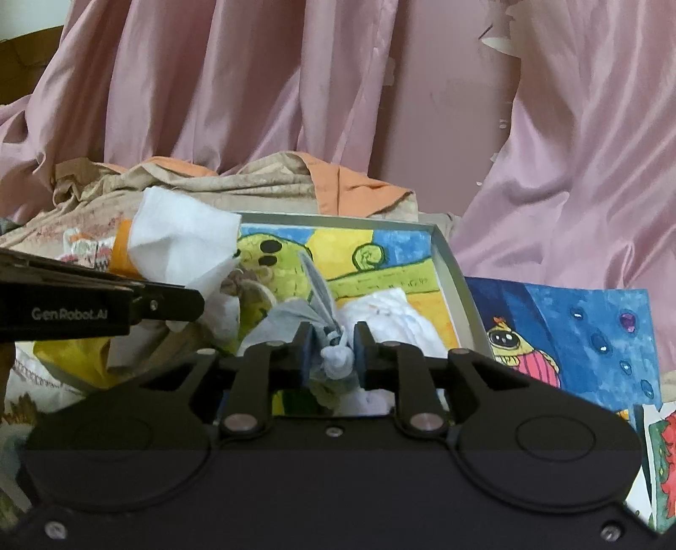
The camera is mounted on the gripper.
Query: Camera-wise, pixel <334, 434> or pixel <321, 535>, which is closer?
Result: pixel <321, 535>
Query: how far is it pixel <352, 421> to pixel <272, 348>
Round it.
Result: 4 cm
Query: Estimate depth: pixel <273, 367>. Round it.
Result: 9 cm
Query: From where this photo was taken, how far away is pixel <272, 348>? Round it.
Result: 10 cm
